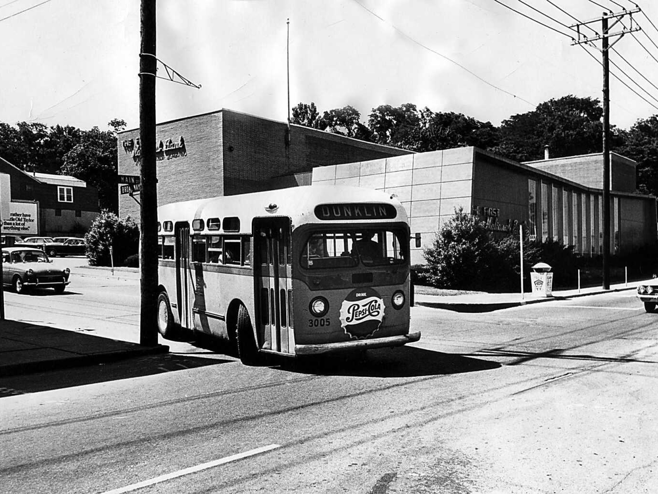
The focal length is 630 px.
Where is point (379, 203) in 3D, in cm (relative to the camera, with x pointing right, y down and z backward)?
(82, -70, -1015)

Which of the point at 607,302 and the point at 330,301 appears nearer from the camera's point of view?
the point at 330,301

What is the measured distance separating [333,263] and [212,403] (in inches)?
117

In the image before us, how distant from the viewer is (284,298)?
9.61m

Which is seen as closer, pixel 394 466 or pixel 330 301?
pixel 394 466

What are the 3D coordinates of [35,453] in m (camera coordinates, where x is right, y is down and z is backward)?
(-2.74, 1.92, -5.89)

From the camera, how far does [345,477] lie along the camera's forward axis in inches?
198

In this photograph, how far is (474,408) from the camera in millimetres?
7220

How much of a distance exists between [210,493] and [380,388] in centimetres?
411

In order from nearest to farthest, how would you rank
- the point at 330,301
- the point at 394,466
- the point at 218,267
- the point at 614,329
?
the point at 394,466, the point at 330,301, the point at 218,267, the point at 614,329

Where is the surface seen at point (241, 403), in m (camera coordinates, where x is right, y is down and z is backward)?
(-1.07, 1.91, -7.68)

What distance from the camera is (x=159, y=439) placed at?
20.4 ft

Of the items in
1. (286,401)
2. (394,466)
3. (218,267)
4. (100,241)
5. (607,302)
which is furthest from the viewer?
(100,241)

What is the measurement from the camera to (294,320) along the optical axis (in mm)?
9405

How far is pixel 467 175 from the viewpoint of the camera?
28820mm

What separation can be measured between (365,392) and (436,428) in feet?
6.35

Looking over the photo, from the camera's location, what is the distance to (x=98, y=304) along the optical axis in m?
20.6

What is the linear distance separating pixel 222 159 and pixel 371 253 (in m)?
29.1

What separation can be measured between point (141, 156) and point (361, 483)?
918 cm

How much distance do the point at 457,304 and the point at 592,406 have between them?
13.1m

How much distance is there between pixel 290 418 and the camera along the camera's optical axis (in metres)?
6.95

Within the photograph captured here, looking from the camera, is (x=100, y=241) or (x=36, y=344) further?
(x=100, y=241)

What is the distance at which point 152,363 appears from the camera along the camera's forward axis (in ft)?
36.1
